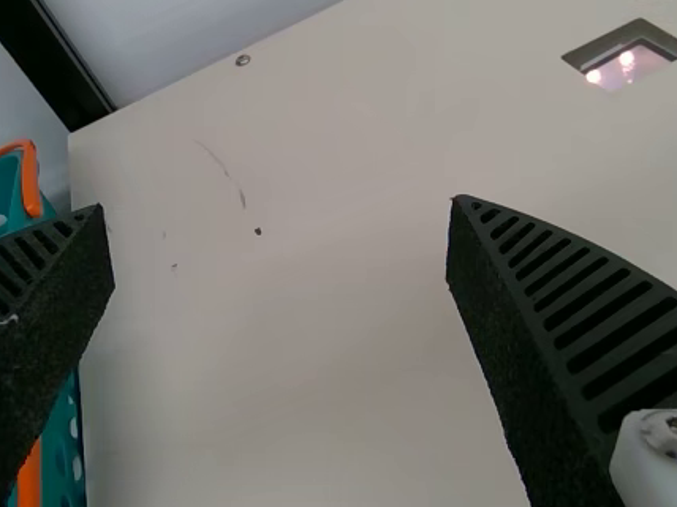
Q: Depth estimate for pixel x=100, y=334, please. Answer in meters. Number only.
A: 0.376
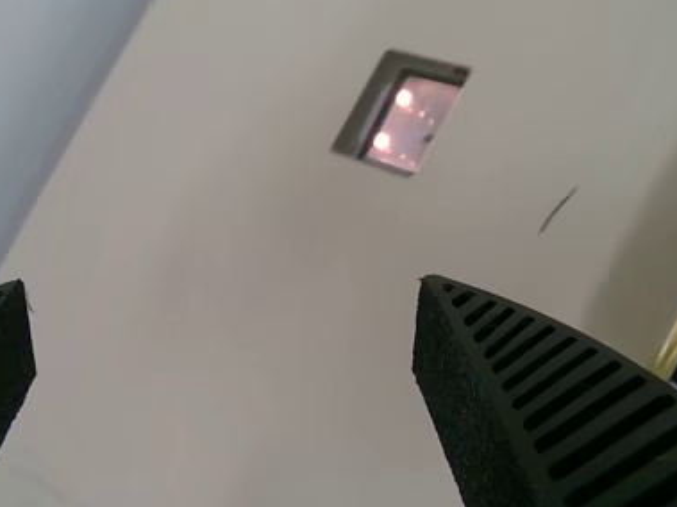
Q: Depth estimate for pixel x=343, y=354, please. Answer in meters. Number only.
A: 0.333
